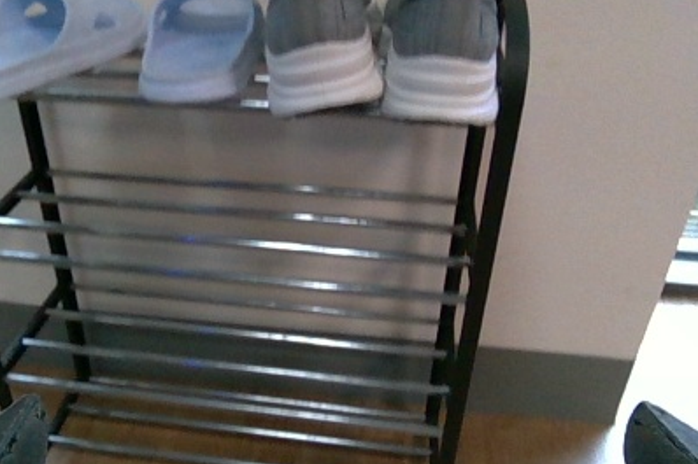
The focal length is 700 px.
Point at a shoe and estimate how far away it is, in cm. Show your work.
Position in the image: (441, 11)
Opposite edges: (384, 21), (496, 23)
Apparent size = √((496 − 384)² + (23 − 21)²) = 112 px
Real size ≈ 7.8 cm
Distance = focal length × real size ÷ apparent size = 700 × 7.8 ÷ 112 = 48.8 cm
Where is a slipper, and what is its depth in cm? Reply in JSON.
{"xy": [51, 28], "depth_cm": 57.6}
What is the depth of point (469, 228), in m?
0.640
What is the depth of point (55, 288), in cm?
91.0
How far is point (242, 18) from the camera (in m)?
0.585
